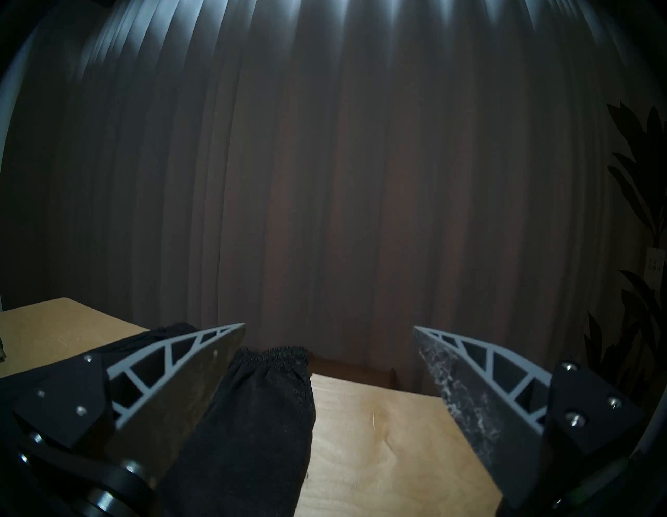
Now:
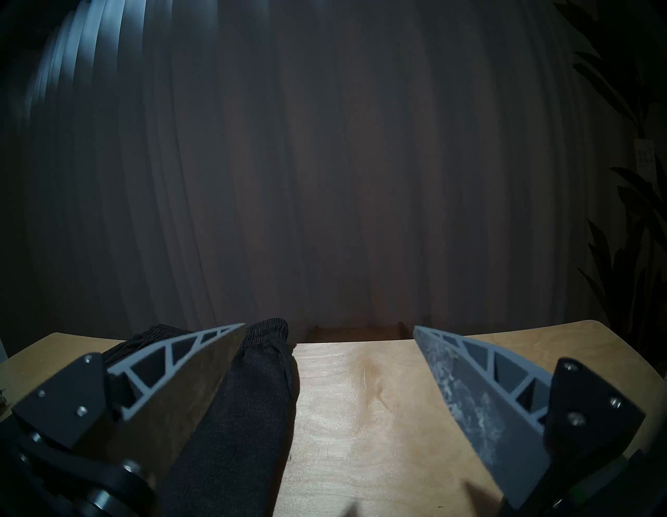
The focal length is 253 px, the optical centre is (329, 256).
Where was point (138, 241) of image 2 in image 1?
[162, 228]
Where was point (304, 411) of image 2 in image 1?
[319, 438]
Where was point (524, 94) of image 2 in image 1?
[555, 186]
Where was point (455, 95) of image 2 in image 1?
[492, 173]
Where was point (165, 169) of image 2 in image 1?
[209, 170]
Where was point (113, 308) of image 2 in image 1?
[118, 283]
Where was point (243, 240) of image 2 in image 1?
[264, 254]
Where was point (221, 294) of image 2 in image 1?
[229, 299]
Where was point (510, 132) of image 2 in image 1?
[534, 217]
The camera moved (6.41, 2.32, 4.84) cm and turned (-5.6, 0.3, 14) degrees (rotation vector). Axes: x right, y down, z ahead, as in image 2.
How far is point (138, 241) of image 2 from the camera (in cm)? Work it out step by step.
Match in image 1: (162, 228)
Lens distortion: too large to triangulate
Depth by eye ~ 113.7 cm
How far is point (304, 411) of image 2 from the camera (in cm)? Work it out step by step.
Match in image 1: (319, 438)
Lens distortion: too large to triangulate
Depth by eye ~ 25.8 cm
